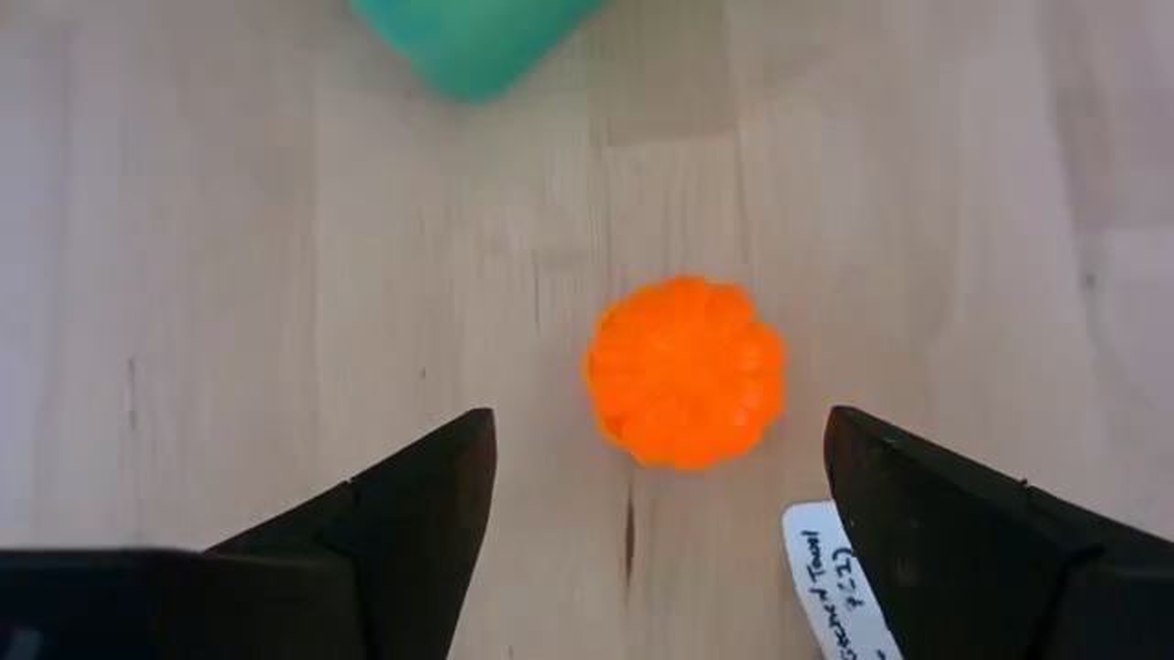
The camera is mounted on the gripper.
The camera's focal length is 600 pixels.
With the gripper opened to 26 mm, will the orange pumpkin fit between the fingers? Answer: no
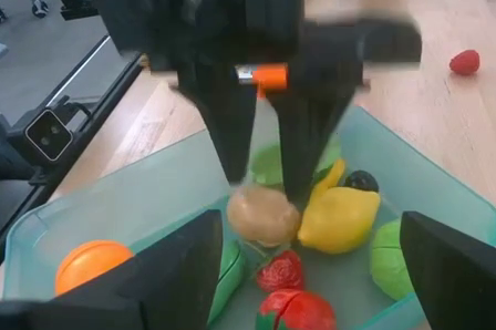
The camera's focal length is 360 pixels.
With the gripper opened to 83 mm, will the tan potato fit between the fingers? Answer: yes
